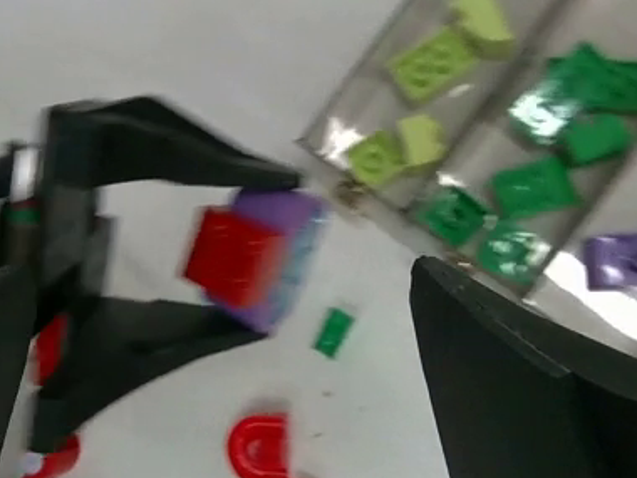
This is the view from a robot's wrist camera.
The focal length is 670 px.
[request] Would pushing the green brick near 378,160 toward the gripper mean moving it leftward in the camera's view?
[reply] Yes.
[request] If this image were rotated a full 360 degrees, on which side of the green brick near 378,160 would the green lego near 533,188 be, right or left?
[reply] Right.
